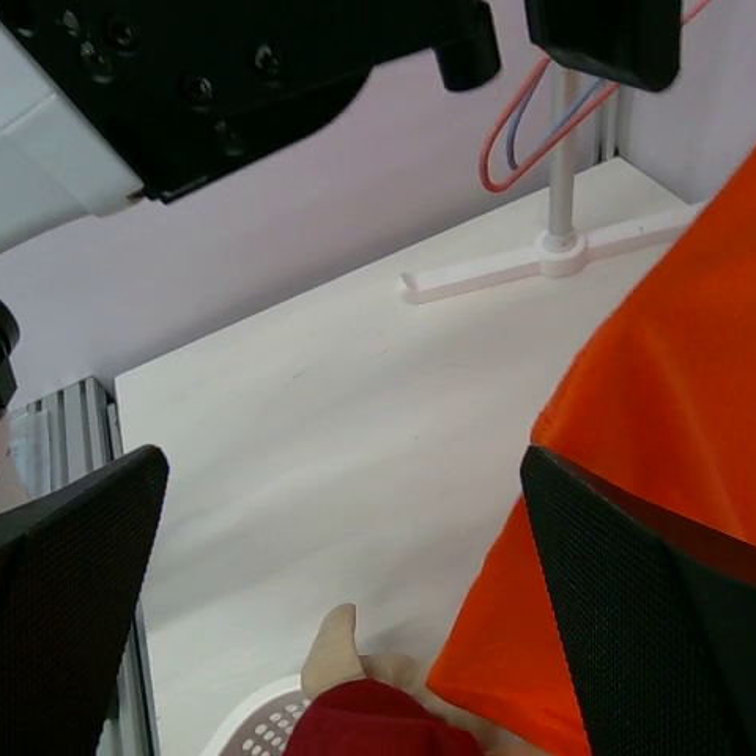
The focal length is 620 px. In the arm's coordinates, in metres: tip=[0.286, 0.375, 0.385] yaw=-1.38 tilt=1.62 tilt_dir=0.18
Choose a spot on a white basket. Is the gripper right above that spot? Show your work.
White basket: pixel (257, 728)
Where the gripper would land: (459, 713)
Error right in the image ≈ -0.134 m
Error up in the image ≈ 0.011 m, ignoring height (the point only appears below the landing spot because of the viewpoint)
Image right, in the arm's axes = (cos(yaw), sin(yaw)) = (cos(-1.38), sin(-1.38)) = (0.190, -0.982)
Image up, in the arm's axes = (-sin(yaw), cos(yaw)) = (0.982, 0.190)
Move = error right · image right + error up · image up = -0.134 · (0.190, -0.982) + 0.011 · (0.982, 0.190) = (-0.015, 0.134) m
Target = tip + move = (0.286, 0.375) + (-0.015, 0.134) = (0.271, 0.509) m
Distance to move = √((-0.015)² + 0.134²) = 0.135 m
Lined up (within 0.02 m)? 0.135 ≥ 0.02, so no
